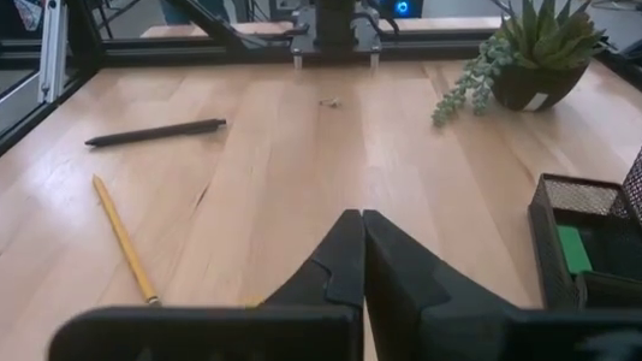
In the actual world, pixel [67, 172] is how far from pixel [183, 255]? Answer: 18 centimeters.
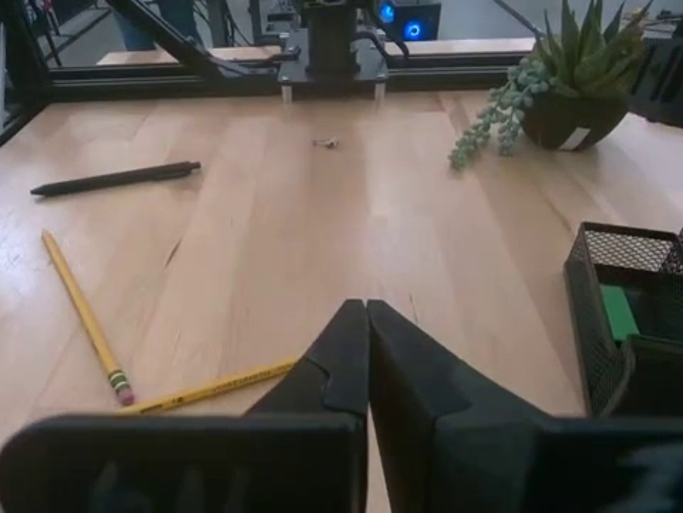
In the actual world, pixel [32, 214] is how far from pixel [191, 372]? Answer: 23 centimeters.
